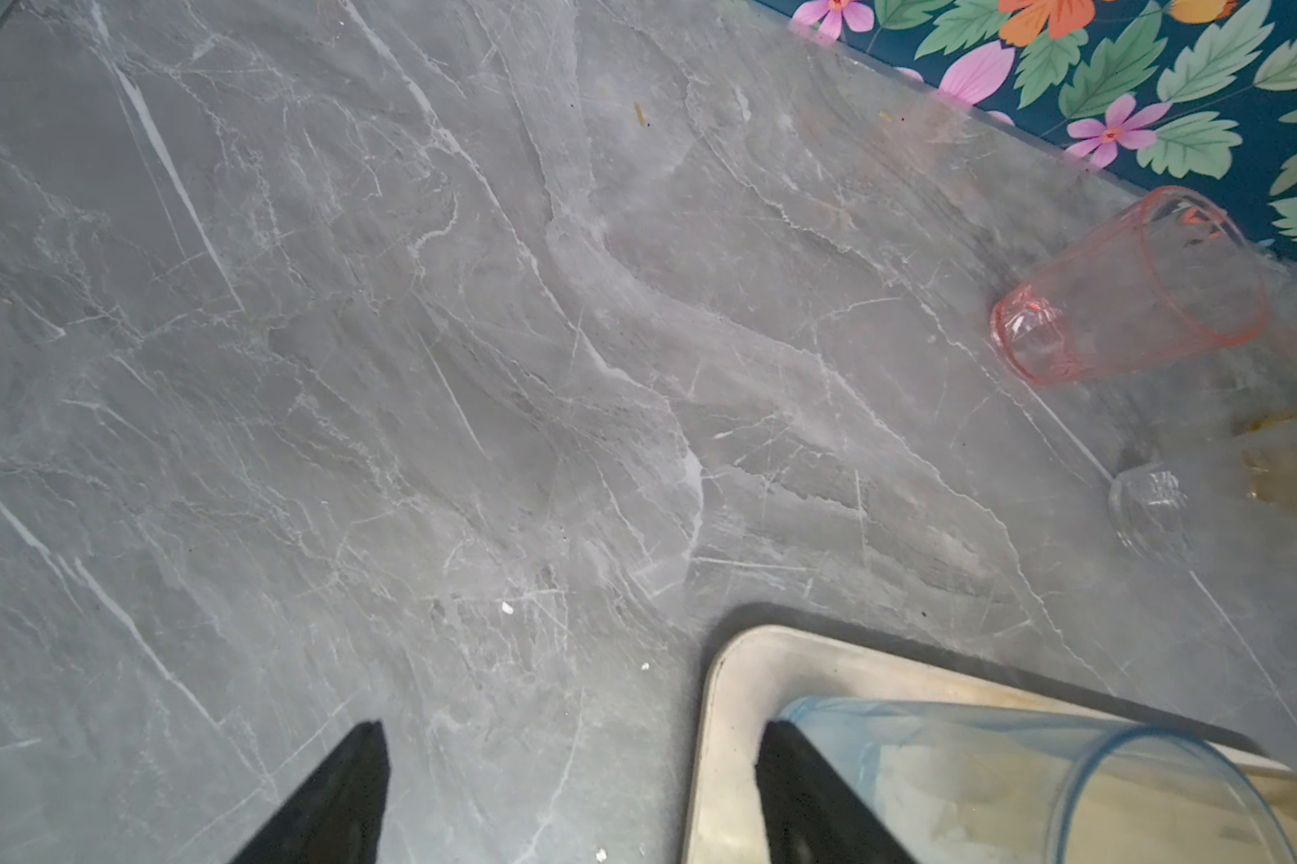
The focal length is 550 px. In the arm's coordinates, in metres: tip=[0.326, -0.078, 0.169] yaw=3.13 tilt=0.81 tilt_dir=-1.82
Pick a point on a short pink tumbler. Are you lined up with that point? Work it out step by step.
Short pink tumbler: at (1153, 290)
Where the gripper would land if lowered vertically: (489, 682)
Offset right in the picture ≈ 0.307 m
Offset up in the picture ≈ 0.166 m
Picture right, in the arm's axes = (cos(yaw), sin(yaw)) = (cos(3.13), sin(3.13)) = (-1.000, 0.012)
Picture up, in the arm's axes = (-sin(yaw), cos(yaw)) = (-0.012, -1.000)
Move = offset right * picture right + offset up * picture up = 0.307 * (-1.000, 0.012) + 0.166 * (-0.012, -1.000) = (-0.309, -0.162) m
Target = tip + move = (0.326, -0.078) + (-0.309, -0.162) = (0.017, -0.240) m
Length of the move = sqrt((-0.309)^2 + (-0.162)^2) = 0.349 m
Lined up (within 0.02 m)? 0.349 >= 0.02, so no
